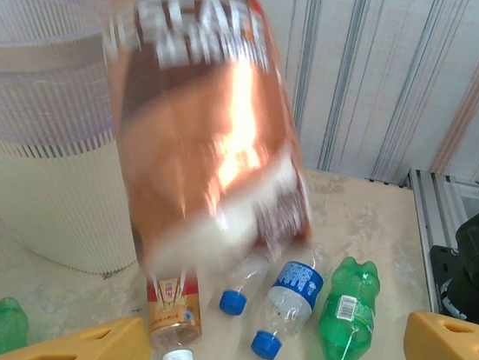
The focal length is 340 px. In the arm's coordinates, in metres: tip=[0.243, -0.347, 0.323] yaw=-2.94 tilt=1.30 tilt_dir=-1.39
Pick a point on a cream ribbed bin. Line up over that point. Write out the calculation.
Cream ribbed bin: at (62, 203)
Going straight down, the gripper lands: below the image
Offset right in the image: about -0.210 m
Offset up in the image: about 0.217 m
Image right, in the arm's axes = (cos(yaw), sin(yaw)) = (cos(-2.94), sin(-2.94)) = (-0.980, -0.200)
Image up, in the arm's axes = (-sin(yaw), cos(yaw)) = (0.200, -0.980)
Move = offset right * image right + offset up * image up = -0.210 * (-0.980, -0.200) + 0.217 * (0.200, -0.980) = (0.249, -0.171) m
Goal = tip + move = (0.243, -0.347) + (0.249, -0.171) = (0.492, -0.518) m
Distance to move = sqrt(0.249^2 + (-0.171)^2) = 0.302 m
Lined up to begin with (within 0.02 m)? 0.302 >= 0.02, so no
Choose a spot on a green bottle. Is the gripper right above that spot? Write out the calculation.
Green bottle: at (346, 325)
Going straight down, the gripper lands: below the image
Offset right in the image: about 0.099 m
Offset up in the image: about 0.142 m
Image right, in the arm's axes = (cos(yaw), sin(yaw)) = (cos(-2.94), sin(-2.94)) = (-0.980, -0.200)
Image up, in the arm's axes = (-sin(yaw), cos(yaw)) = (0.200, -0.980)
Move = offset right * image right + offset up * image up = 0.099 * (-0.980, -0.200) + 0.142 * (0.200, -0.980) = (-0.069, -0.159) m
Goal = tip + move = (0.243, -0.347) + (-0.069, -0.159) = (0.174, -0.506) m
Distance to move = sqrt((-0.069)^2 + (-0.159)^2) = 0.173 m
Lined up (within 0.02 m)? 0.173 >= 0.02, so no
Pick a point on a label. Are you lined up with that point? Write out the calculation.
Label: at (300, 277)
Going straight down, the gripper lands: below the image
Offset right in the image: about 0.051 m
Offset up in the image: about 0.202 m
Image right, in the arm's axes = (cos(yaw), sin(yaw)) = (cos(-2.94), sin(-2.94)) = (-0.980, -0.200)
Image up, in the arm's axes = (-sin(yaw), cos(yaw)) = (0.200, -0.980)
Move = offset right * image right + offset up * image up = 0.051 * (-0.980, -0.200) + 0.202 * (0.200, -0.980) = (-0.010, -0.208) m
Goal = tip + move = (0.243, -0.347) + (-0.010, -0.208) = (0.233, -0.555) m
Distance to move = sqrt((-0.010)^2 + (-0.208)^2) = 0.208 m
Lined up (within 0.02 m)? 0.208 >= 0.02, so no
